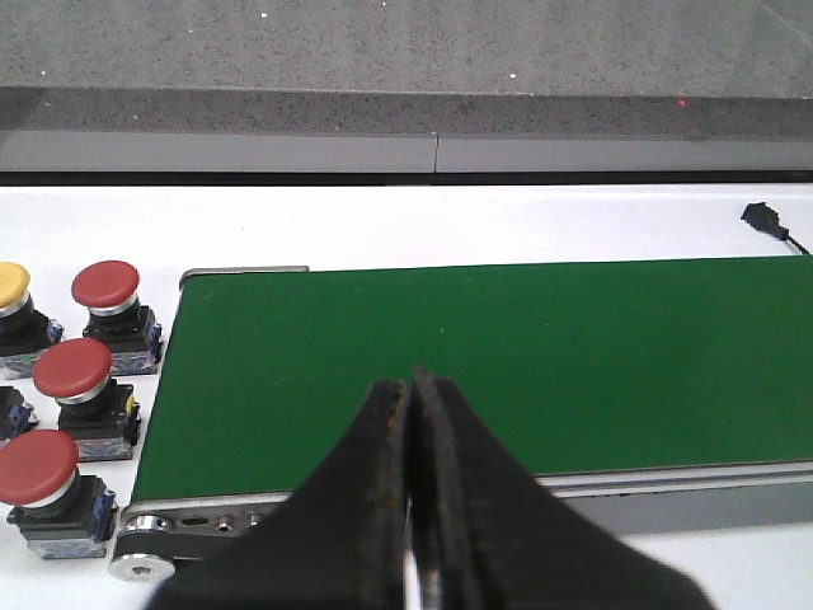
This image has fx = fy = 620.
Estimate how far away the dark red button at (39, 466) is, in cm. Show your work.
Real size ≈ 3.4 cm
Edges: (39, 431), (39, 501)
Size in pixels = 501 - 431 = 70 px
Depth = focal length × real size / size in pixels = 620 × 3.4 / 70 = 30.1 cm
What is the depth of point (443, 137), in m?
0.557
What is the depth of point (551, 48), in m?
0.590
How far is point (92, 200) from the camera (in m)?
0.548
